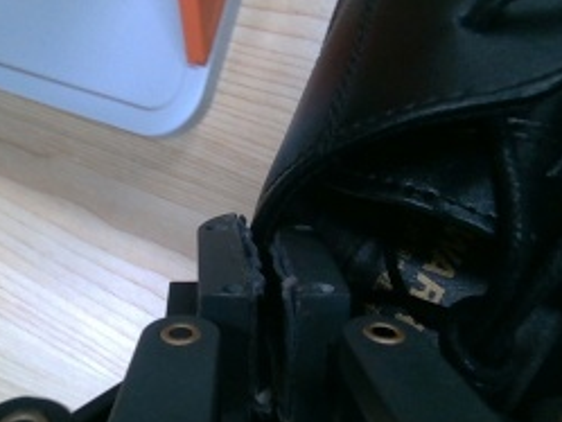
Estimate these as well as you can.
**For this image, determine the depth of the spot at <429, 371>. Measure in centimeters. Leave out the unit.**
6.7

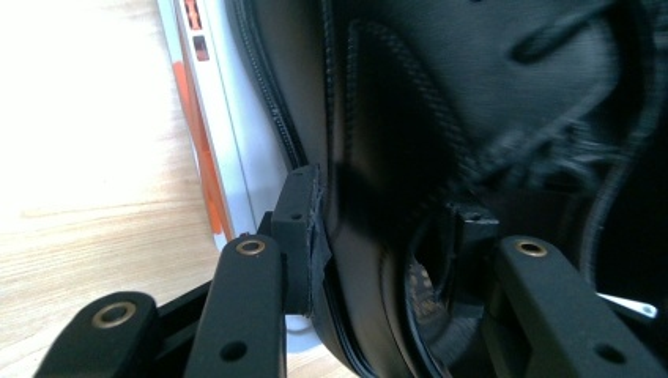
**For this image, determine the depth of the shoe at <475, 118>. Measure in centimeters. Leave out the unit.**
11.0

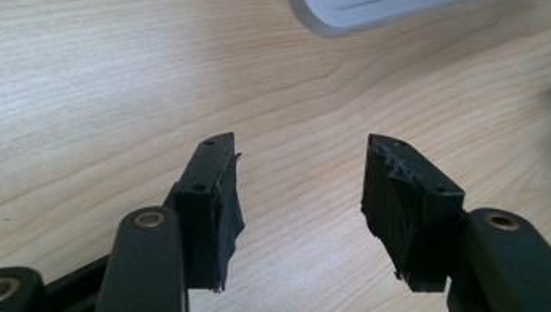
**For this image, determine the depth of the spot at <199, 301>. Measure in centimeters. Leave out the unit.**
15.3

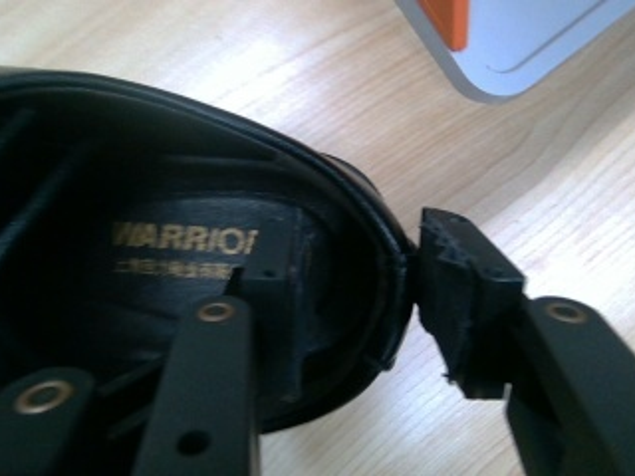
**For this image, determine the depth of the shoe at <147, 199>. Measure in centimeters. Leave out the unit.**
15.8

